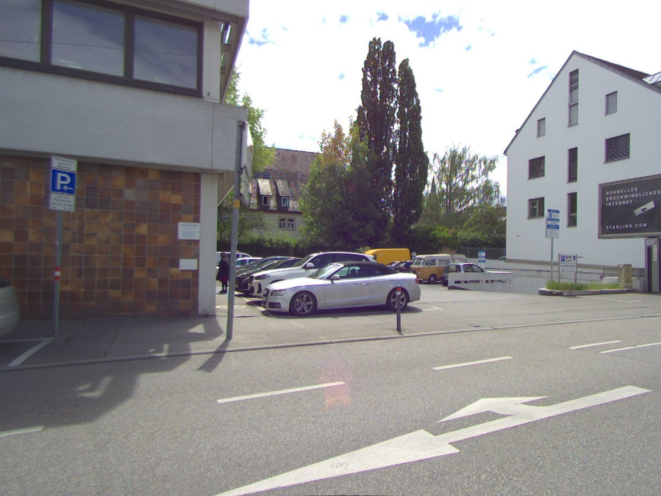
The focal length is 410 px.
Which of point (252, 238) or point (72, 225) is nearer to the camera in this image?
point (72, 225)

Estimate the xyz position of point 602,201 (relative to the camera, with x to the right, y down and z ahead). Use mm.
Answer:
(14280, -2356, 20606)

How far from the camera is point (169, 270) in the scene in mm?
9941

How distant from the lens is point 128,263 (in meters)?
9.63

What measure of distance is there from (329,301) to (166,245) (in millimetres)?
4207

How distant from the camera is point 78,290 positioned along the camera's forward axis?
931 cm

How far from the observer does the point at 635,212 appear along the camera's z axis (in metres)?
19.1

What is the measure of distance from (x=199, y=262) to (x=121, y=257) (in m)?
1.69

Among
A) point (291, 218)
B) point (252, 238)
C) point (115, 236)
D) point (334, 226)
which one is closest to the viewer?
point (115, 236)

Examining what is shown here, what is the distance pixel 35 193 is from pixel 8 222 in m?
0.75

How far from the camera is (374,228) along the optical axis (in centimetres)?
4804

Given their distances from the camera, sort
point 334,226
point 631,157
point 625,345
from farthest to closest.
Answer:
1. point 334,226
2. point 631,157
3. point 625,345

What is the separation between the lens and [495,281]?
25.5 metres

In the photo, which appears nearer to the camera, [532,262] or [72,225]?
[72,225]

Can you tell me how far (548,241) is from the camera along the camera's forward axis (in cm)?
3120

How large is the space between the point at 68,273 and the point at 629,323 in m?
12.8

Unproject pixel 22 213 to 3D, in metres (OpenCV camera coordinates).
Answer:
(-6.49, -0.71, 8.94)

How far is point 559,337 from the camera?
7.54 m

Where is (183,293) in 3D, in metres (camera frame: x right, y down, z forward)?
(-3.54, 1.05, 10.06)

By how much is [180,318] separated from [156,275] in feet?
3.84

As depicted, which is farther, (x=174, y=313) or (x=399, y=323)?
(x=174, y=313)

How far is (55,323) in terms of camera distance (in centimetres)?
848

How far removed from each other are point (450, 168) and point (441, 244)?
83.3 ft
